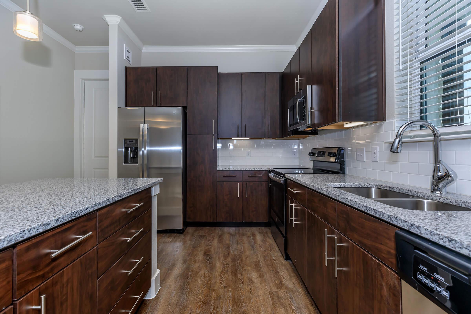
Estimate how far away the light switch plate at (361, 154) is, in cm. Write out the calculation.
Opposite edges: (360, 147), (360, 161)
True span: about 12.0 cm
Span in pixels = 161 - 147 = 14 px
Focal length: about 210 px
Depth = focal length * true span / span in pixels = 210 * 12.0 / 14 = 180.0 cm
